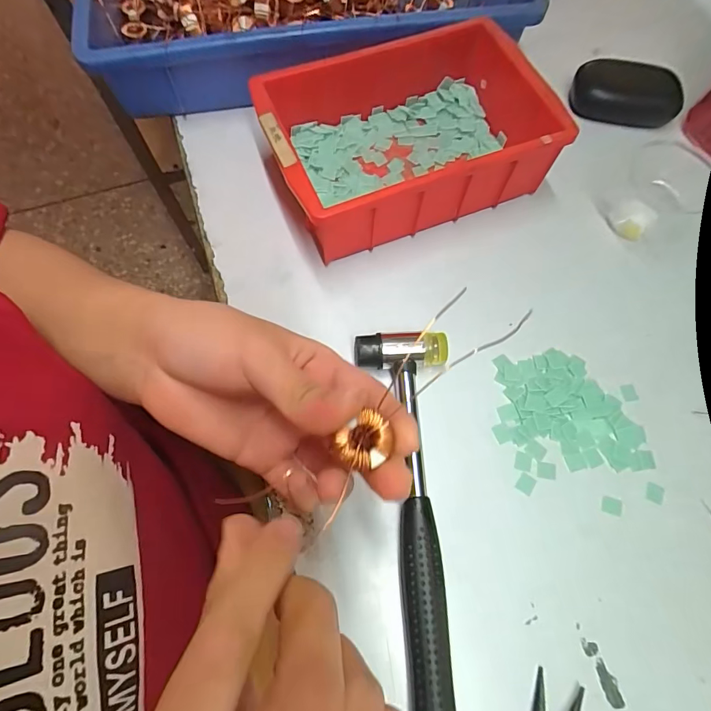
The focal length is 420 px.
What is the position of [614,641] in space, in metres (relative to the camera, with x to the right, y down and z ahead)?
(0.143, 0.157, 0.233)

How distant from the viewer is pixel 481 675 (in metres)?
0.23

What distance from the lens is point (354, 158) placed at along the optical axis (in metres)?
0.34

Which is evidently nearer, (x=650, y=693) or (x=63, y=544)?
(x=63, y=544)

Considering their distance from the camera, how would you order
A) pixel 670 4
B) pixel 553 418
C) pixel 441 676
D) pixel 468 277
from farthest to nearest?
1. pixel 670 4
2. pixel 468 277
3. pixel 553 418
4. pixel 441 676

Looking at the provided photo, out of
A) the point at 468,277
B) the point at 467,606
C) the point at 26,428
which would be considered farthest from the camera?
the point at 468,277

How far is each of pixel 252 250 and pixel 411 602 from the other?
0.25m

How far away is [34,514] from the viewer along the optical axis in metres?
0.15

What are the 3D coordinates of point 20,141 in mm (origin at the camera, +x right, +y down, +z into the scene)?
(-1011, -646, 1278)

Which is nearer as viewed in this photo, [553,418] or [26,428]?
[26,428]

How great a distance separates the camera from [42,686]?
0.464ft

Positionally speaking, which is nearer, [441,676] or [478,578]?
[441,676]

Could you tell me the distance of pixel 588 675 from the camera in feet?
0.74

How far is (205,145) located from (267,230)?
105 millimetres

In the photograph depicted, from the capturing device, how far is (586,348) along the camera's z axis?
0.29m

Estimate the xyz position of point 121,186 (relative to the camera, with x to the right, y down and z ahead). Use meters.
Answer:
(-0.684, -0.492, 1.236)

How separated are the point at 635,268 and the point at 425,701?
31.7cm

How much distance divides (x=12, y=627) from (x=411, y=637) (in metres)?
0.17

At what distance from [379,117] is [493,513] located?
0.32 meters

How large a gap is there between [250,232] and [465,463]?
0.23m

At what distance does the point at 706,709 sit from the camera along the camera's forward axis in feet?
0.72

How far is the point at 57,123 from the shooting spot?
131.2cm

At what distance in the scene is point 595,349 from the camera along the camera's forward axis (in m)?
0.29
